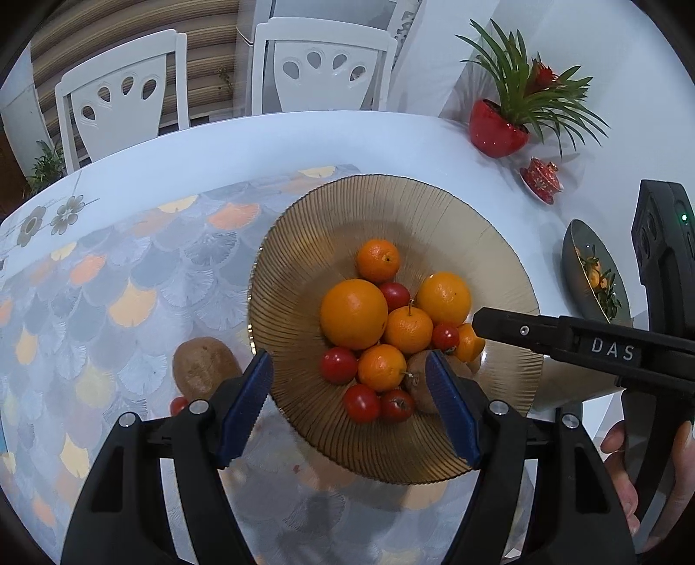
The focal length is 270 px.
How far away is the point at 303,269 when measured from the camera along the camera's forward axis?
24.1cm

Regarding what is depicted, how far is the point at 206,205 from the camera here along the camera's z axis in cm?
27.1

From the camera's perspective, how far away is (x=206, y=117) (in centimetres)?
125.0

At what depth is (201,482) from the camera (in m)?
0.043

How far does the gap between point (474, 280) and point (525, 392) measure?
13.5 cm

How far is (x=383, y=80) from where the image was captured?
1.838ft

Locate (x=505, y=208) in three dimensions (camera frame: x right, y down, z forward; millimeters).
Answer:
(303, -150, 436)

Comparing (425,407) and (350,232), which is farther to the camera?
(350,232)

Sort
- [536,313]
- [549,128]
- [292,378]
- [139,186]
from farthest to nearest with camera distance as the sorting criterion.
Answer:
1. [549,128]
2. [139,186]
3. [536,313]
4. [292,378]

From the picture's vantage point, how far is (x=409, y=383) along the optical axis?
20.5cm

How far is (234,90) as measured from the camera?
1.057 meters

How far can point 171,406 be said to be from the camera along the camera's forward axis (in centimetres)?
16.0

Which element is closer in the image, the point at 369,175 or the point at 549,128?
the point at 369,175

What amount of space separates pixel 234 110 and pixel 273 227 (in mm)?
1496

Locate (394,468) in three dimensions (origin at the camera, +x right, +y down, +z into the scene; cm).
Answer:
(3.2, 12.4, 15.2)

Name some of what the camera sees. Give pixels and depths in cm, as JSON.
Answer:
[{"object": "white bench", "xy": [216, 148], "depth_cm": 33.0}, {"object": "fruit bowl", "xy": [499, 270], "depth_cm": 25.7}]

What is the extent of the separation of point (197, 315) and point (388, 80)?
2.387ft

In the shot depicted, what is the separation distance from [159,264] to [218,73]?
1.502m
